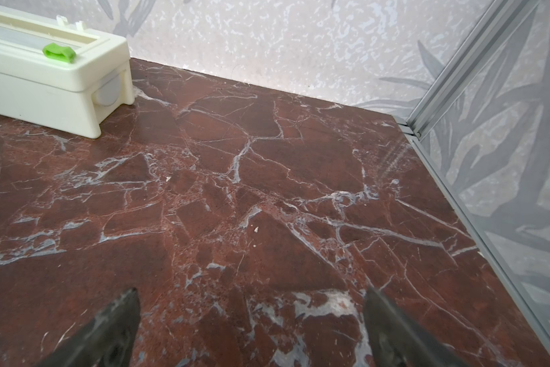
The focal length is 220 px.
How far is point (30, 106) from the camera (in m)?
0.23
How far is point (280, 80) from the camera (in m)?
0.44
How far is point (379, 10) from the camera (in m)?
0.36
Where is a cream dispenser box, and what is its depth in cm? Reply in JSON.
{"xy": [24, 68], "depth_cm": 19.9}
